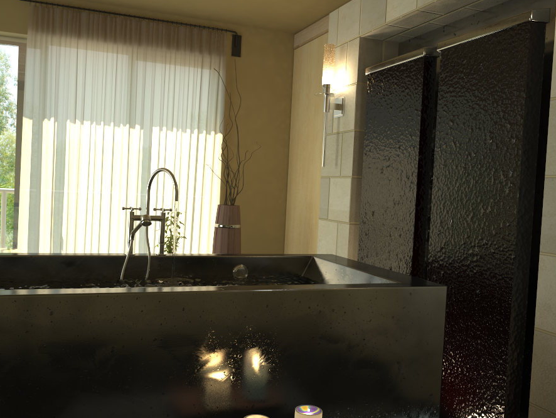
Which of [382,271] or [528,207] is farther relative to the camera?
[382,271]

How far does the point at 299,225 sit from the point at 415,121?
7.60ft

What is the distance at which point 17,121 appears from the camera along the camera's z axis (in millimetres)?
4754

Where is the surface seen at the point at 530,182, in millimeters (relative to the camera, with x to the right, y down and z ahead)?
(1087, -113, 2428)

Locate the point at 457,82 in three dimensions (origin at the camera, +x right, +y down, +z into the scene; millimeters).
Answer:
(894, -633, 2808)

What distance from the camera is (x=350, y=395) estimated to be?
2.25 metres

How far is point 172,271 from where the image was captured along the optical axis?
2.75 metres

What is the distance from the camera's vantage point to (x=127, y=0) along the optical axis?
4706 millimetres

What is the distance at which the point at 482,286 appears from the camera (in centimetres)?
260

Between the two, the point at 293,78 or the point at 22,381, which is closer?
the point at 22,381

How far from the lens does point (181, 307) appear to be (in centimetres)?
197

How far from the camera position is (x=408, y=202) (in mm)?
3147

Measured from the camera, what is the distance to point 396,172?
10.7 feet

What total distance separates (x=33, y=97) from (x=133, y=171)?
1.02 m

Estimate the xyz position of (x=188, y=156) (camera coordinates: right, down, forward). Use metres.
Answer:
(-0.83, -0.49, 5.14)

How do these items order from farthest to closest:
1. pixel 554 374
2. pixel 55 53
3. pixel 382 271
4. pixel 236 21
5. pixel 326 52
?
pixel 236 21
pixel 55 53
pixel 326 52
pixel 382 271
pixel 554 374

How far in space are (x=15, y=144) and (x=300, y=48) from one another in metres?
2.75

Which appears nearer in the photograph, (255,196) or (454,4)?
(454,4)

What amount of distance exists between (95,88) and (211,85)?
1.05 metres

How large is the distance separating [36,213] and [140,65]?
1.58 metres

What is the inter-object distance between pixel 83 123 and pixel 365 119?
2530 mm

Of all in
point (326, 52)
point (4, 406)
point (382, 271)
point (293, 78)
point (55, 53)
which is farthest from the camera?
point (293, 78)

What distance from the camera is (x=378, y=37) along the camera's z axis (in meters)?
3.67
